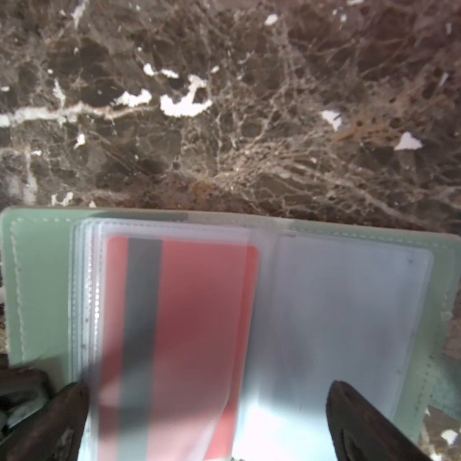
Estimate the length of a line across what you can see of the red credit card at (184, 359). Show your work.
Physical size ≈ 5.2 cm
Edges: (103, 354), (244, 364)
Size in the image = √((244 - 103)² + (364 - 354)²) = 141 px
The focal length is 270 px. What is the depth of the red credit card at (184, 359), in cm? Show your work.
Depth = focal length · physical size / size in the image = 270 · 5.2 / 141 = 10.0 cm
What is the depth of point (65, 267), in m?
0.08
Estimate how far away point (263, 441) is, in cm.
11.5
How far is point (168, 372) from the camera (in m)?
0.10
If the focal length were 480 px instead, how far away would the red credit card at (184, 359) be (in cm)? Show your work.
Depth = focal length · physical size / size in the image = 480 · 5.2 / 141 = 17.7 cm
